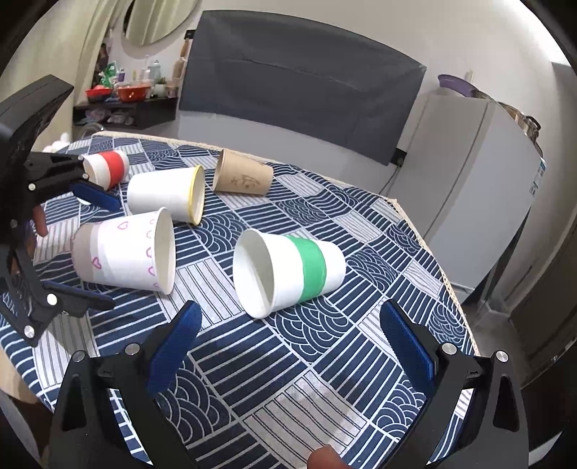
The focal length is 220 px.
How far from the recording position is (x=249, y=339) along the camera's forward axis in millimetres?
170

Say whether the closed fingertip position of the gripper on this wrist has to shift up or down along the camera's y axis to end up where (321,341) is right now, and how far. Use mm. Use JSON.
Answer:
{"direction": "down", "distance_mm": 56}

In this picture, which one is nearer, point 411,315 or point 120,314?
point 120,314

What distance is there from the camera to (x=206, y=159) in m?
0.439

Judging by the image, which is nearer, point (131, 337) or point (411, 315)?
point (131, 337)

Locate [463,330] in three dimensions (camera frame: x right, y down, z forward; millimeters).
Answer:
(268, 137, 235)

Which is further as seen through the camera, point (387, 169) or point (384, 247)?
point (387, 169)

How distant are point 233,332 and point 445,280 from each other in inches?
14.42

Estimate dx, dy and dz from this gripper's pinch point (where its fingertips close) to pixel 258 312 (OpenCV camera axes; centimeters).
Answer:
(-2.6, 2.7, 5.5)

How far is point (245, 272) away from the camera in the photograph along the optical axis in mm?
214

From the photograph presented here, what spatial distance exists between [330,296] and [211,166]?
1.130 ft

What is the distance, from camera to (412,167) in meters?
0.903

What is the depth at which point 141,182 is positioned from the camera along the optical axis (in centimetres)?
21.3

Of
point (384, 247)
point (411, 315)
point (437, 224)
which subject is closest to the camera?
point (411, 315)

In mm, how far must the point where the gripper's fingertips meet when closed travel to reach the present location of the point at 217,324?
82

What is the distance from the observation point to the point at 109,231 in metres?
0.132

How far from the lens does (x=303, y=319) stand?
7.89 inches

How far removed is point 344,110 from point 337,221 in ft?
2.599

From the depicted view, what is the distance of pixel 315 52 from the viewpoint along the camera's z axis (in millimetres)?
736

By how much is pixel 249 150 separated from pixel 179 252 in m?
0.964

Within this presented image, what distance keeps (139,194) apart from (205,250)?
0.106m

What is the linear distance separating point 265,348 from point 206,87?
118.9 cm

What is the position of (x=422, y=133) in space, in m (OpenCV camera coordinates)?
(0.656, -0.517, 0.840)

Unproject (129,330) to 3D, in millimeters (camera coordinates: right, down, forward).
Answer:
(-130, 74, 136)

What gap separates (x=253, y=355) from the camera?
0.160 meters

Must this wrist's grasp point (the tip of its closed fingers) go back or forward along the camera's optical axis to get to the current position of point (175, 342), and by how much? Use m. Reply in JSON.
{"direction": "back", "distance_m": 0.051}

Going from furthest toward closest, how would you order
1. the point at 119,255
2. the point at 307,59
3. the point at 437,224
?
the point at 307,59 → the point at 437,224 → the point at 119,255
